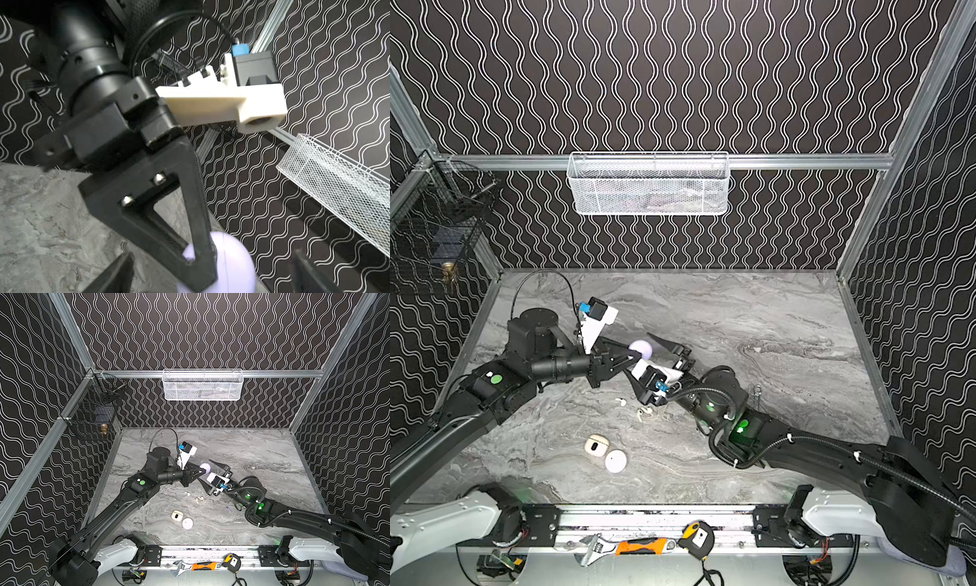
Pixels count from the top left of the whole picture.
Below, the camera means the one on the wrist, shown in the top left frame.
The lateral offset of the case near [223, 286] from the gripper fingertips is 0.8 centimetres right.
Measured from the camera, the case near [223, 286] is 11.0 centimetres away.
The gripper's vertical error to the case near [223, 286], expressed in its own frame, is 2.6 centimetres down.
